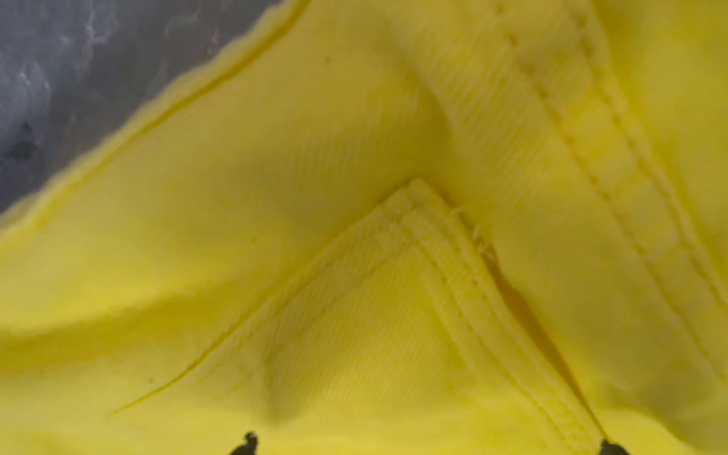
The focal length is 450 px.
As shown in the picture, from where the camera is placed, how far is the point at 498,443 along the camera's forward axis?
122 millimetres

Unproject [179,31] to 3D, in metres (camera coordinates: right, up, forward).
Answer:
(-0.050, 0.050, 0.130)

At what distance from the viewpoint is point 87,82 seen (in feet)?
0.475

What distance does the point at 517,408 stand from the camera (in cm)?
11.6

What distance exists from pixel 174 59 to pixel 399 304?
90 millimetres

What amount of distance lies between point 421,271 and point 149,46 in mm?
97

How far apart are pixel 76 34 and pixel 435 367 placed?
13.6cm

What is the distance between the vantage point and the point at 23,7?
0.145m

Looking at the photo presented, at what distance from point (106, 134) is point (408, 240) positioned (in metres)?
0.099

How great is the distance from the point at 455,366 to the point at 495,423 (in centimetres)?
2.0

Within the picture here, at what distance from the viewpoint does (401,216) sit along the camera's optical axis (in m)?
0.116

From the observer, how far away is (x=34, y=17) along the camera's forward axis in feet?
0.474

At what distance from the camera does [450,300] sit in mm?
114

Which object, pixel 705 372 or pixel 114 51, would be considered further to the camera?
pixel 114 51

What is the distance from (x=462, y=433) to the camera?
12.4cm

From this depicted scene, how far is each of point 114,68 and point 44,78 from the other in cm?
2.6

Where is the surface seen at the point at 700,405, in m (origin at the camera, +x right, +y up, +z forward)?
(0.082, -0.040, 0.099)

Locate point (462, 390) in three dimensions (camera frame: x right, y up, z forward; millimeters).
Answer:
(27, -40, 118)

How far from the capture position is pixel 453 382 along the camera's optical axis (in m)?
0.117
